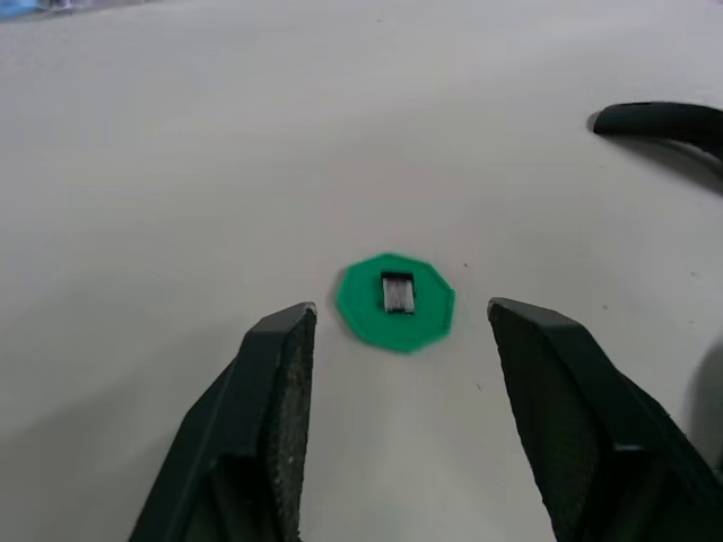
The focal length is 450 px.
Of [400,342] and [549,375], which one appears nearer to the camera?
[549,375]

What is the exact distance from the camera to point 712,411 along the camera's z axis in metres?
0.17

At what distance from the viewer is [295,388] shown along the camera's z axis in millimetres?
73

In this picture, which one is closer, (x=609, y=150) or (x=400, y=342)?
(x=400, y=342)

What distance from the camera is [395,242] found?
21.4cm

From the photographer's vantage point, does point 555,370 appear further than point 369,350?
No

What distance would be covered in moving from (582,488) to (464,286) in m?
0.14

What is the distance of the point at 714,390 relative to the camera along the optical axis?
175 mm

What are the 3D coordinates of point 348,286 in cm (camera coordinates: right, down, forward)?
(-0.5, 0.7, 19.1)

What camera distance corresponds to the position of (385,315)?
181mm

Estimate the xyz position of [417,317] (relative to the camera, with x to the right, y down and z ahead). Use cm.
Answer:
(2.3, 2.0, 18.1)

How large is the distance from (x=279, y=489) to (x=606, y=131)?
0.33 metres

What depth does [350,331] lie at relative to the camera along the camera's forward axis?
17.6 centimetres

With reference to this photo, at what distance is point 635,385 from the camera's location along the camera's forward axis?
0.06 m

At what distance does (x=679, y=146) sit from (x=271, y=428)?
355 millimetres

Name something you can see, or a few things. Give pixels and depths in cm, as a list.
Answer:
- receiver [395, 291]: 18.8 cm

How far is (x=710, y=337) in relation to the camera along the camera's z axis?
7.64 inches

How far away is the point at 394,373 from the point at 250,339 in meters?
0.10
